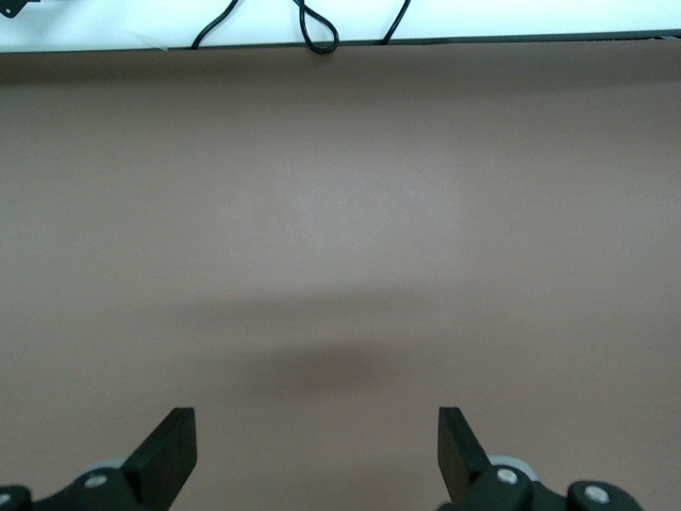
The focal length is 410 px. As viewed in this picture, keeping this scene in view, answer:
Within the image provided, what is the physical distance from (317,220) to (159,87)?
0.236 metres

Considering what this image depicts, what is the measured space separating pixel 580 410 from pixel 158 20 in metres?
0.681

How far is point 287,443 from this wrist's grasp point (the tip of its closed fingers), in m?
0.376

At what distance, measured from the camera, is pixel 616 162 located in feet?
1.608

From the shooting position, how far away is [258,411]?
496mm

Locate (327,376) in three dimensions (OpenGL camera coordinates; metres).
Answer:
(-0.020, -0.140, -0.496)

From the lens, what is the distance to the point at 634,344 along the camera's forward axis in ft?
1.660

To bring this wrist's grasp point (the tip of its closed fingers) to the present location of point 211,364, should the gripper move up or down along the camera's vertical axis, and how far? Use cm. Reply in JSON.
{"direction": "down", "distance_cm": 6.2}

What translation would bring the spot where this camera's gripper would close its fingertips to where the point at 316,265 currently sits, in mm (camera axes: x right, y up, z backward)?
(-22, 56, -323)

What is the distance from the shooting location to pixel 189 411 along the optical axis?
0.477 feet

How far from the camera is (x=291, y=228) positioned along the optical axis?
0.483 metres

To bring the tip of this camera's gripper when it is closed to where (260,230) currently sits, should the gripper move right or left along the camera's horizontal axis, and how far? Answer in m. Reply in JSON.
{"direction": "left", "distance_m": 0.087}

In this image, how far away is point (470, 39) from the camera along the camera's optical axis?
0.478 meters

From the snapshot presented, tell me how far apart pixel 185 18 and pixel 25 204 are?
28.2 cm

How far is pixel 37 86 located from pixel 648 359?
0.793 m

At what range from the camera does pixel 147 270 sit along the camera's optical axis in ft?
1.576

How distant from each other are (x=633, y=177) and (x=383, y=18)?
352mm

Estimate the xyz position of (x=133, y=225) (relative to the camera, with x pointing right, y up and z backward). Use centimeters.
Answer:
(-24.4, 4.1, -47.7)

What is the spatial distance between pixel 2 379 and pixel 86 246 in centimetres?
18.7

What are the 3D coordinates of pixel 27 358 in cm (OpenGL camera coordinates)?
(-37.3, -11.5, -48.1)

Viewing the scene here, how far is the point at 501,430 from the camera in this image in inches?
19.87

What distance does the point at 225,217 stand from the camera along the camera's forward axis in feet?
1.575
